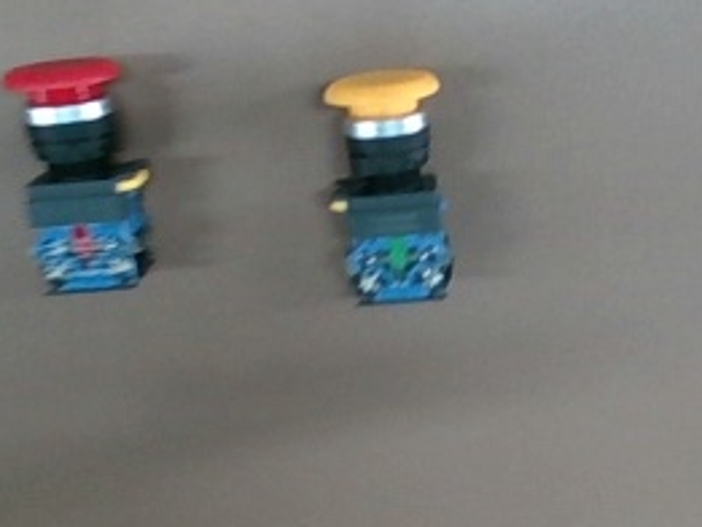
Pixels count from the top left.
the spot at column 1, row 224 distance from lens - 398 mm
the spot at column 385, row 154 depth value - 358 mm
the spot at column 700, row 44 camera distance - 367 mm
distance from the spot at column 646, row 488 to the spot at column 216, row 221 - 202 mm
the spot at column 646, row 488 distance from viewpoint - 414 mm
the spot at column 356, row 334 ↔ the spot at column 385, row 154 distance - 80 mm
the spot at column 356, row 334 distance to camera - 403 mm
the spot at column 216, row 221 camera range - 395 mm
